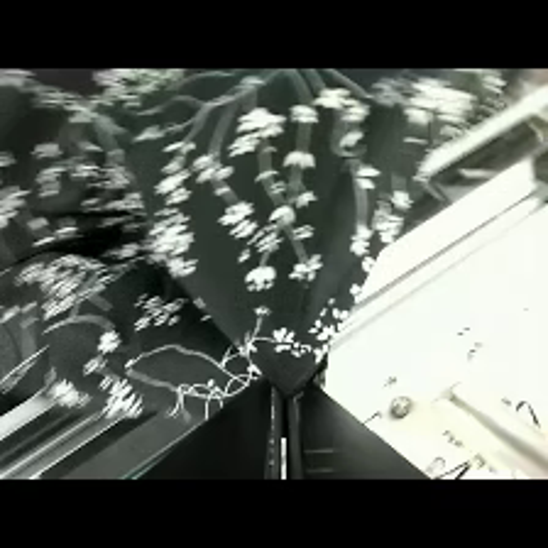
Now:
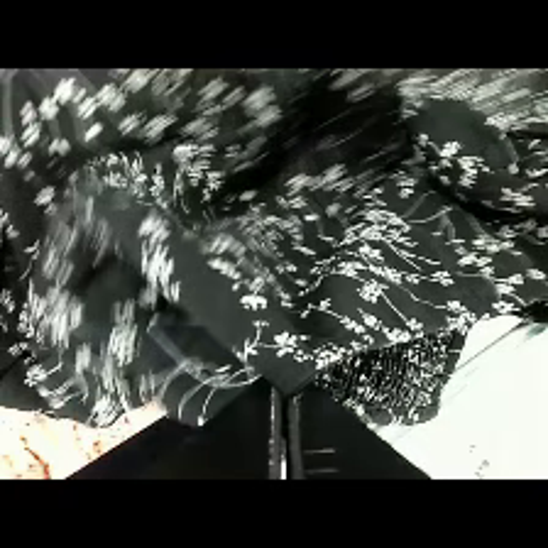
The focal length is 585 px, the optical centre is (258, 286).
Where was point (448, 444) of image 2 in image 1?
[434, 325]
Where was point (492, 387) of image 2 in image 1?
[485, 262]
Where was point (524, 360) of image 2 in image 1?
[523, 231]
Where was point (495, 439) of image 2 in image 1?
[488, 321]
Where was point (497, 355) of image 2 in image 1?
[491, 225]
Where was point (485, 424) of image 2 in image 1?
[477, 304]
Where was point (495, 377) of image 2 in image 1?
[488, 251]
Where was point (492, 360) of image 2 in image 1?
[485, 230]
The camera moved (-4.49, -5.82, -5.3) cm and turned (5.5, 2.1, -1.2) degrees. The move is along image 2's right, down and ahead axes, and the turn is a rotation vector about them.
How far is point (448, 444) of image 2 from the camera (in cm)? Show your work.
Match in image 1: (434, 325)
Lens distortion: small
Corrected for the turn = (434, 325) rotated by (-5.5, -2.1, 1.2) degrees = (411, 385)
Parallax in y = 385 - 444 = -59 px
Pixels from centre = 385 - 286 = 99 px
Depth = (focal length * move down - pixels from centre * move ahead) / parallax = (585 * (-5.82) - 99 * (-5.3)) / (-59) = (-3404.7 - (-524.7)) / (-59) = -2880 / (-59) = 48.8 cm
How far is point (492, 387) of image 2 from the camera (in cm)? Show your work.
Match in image 1: (485, 262)
Lens distortion: small
Corrected for the turn = (485, 262) rotated by (-5.5, -2.1, 1.2) degrees = (461, 323)
Parallax in y = 323 - 387 = -64 px
Pixels from centre = 323 - 286 = 37 px
Depth = (focal length * move down - pixels from centre * move ahead) / parallax = (585 * (-5.82) - 37 * (-5.3)) / (-64) = (-3404.7 - (-196.1)) / (-64) = -3208.6 / (-64) = 50.1 cm
